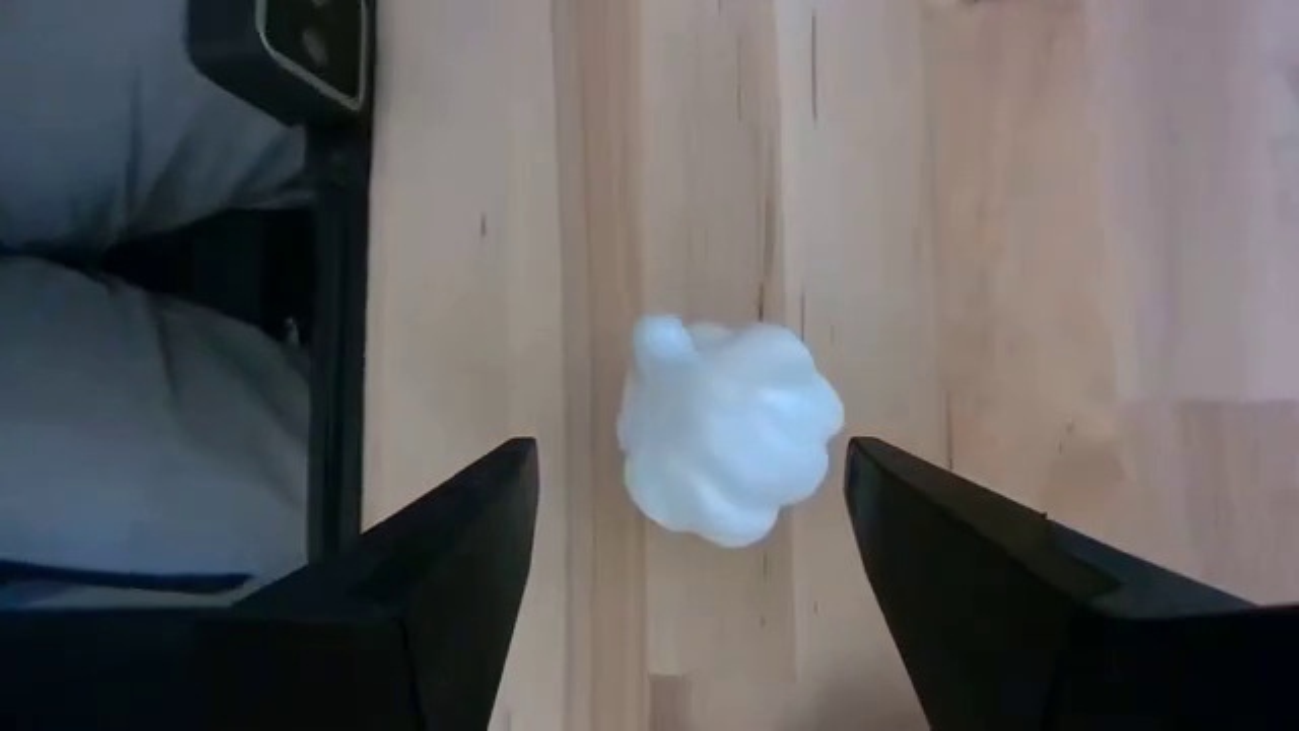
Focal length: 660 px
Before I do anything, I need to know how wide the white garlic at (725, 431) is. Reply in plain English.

I'd say 5.3 cm.

